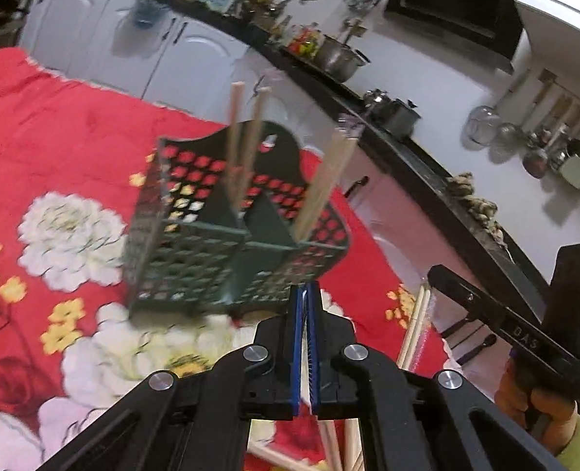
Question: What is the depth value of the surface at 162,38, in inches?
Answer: 45.7 in

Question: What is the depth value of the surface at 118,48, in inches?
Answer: 43.2 in

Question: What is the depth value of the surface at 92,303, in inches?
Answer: 7.5 in

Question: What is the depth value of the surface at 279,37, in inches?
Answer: 67.2 in

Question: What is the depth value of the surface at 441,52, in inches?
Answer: 43.6 in

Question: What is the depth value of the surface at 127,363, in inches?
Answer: 7.0 in

